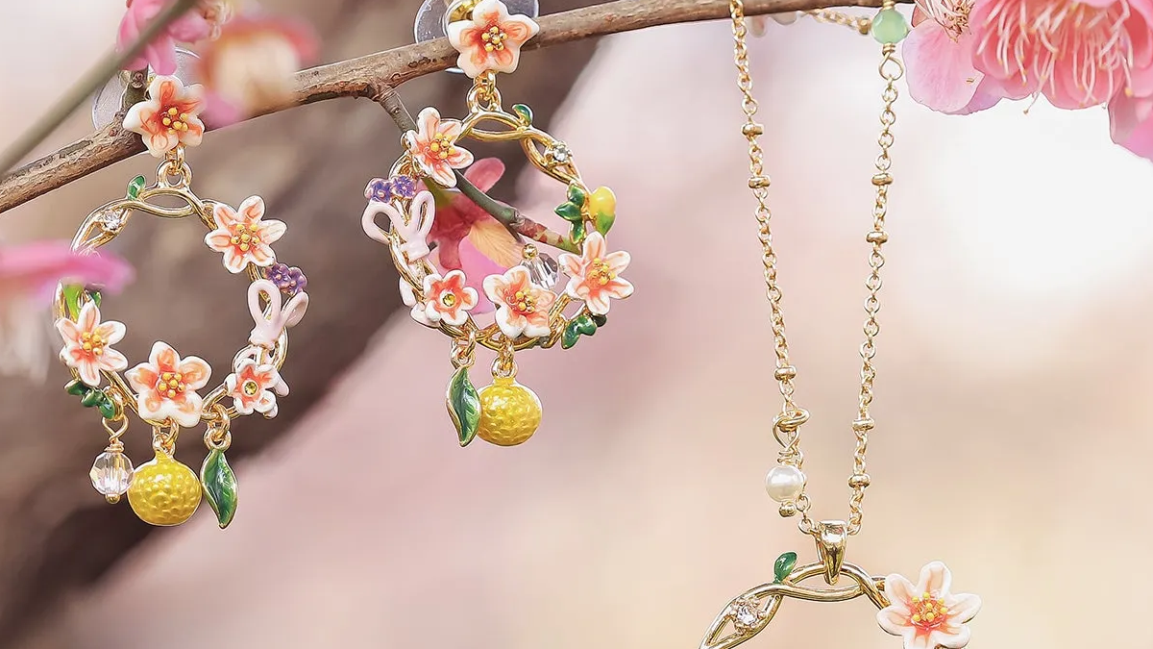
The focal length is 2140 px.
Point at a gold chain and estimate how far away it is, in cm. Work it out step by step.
Position in the image: (770, 265)
Edge pixels: (816, 538), (834, 21)
Apparent size = sqrt((834 - 816)^2 + (538 - 21)^2) = 517 px
Actual size ≈ 5.2 cm
Distance from the camera = focal length * actual size / apparent size = 2140 * 5.2 / 517 = 21.5 cm
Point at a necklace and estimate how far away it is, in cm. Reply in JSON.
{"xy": [901, 609], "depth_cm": 20.6}
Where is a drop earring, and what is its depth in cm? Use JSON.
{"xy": [486, 235], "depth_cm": 21.0}
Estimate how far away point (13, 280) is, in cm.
16.5
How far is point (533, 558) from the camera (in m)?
0.283
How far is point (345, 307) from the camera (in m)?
0.280
